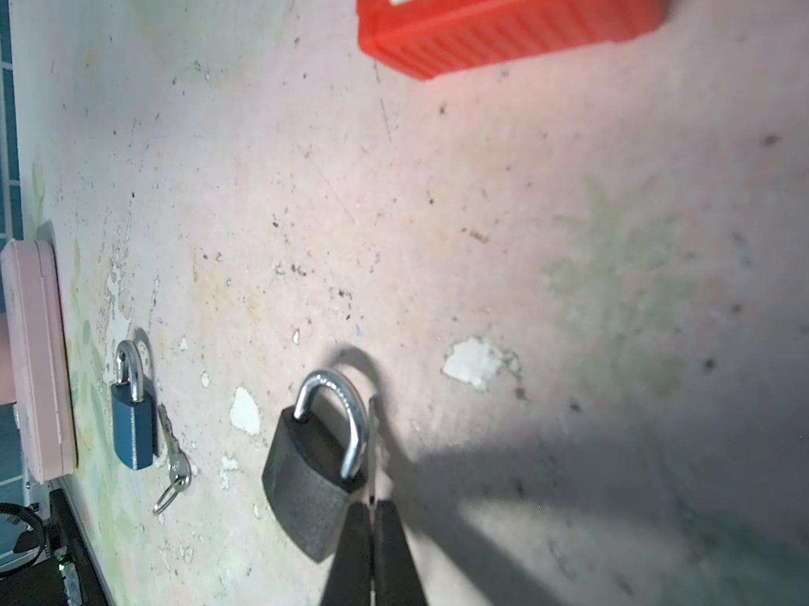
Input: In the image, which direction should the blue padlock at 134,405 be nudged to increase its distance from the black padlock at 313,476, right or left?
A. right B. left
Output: B. left
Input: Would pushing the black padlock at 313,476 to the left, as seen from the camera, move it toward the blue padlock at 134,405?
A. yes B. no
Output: A. yes
